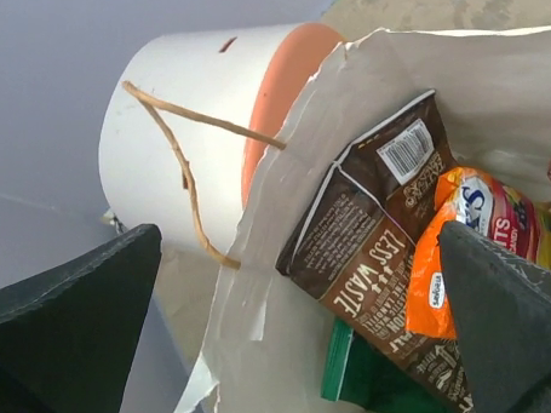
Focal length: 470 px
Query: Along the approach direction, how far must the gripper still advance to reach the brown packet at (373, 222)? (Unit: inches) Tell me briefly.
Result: The approach-axis offset between the TCP and the brown packet at (373, 222) is 4.1 in.
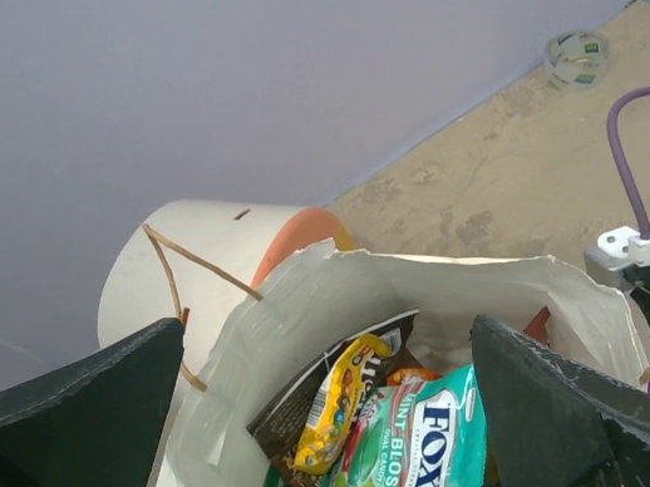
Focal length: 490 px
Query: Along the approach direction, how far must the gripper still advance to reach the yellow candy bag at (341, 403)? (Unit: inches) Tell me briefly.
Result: The approach-axis offset between the TCP and the yellow candy bag at (341, 403) is 3.3 in.
